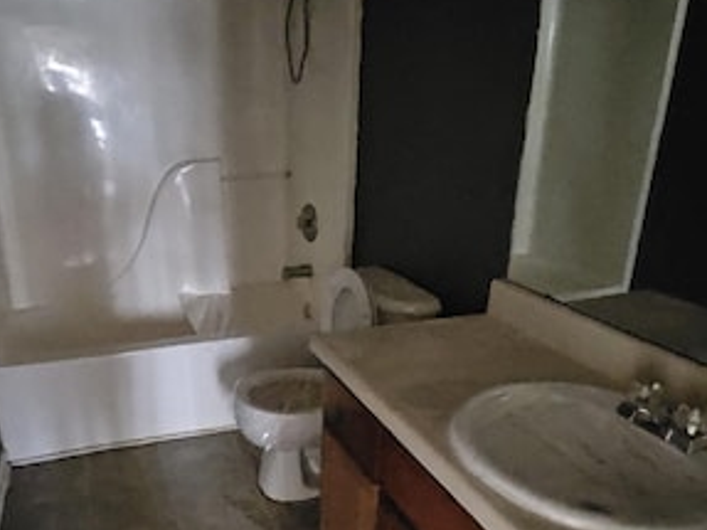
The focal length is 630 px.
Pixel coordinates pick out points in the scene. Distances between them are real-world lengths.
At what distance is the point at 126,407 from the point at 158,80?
1572mm

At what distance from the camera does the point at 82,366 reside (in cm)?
231

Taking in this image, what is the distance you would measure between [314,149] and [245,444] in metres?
1.35

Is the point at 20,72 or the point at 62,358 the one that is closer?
the point at 62,358

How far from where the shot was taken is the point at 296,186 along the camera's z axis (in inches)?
127

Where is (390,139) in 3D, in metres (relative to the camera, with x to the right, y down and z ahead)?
(0.11, -0.41, 2.31)

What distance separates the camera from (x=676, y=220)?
1.31 m

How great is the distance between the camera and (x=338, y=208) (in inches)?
105

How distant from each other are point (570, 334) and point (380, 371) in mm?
445

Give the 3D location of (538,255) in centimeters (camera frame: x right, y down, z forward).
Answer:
(44, -1, 163)

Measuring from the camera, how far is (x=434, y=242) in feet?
6.68

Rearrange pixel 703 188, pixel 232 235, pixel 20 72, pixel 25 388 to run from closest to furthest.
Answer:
pixel 703 188 < pixel 25 388 < pixel 20 72 < pixel 232 235

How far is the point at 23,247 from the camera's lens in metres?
2.97

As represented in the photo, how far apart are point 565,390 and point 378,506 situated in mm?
457

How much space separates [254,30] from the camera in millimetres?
3141

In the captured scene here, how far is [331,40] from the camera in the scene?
2697mm

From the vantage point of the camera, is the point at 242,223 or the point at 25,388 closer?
the point at 25,388

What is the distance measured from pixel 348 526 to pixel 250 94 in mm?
2314

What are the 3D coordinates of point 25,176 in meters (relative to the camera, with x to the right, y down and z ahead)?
(-1.57, -0.41, 2.92)

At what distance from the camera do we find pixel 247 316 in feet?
10.2

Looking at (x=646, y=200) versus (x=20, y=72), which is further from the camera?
(x=20, y=72)

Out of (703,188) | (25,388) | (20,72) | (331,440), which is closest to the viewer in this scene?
(703,188)

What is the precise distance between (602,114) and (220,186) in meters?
2.18
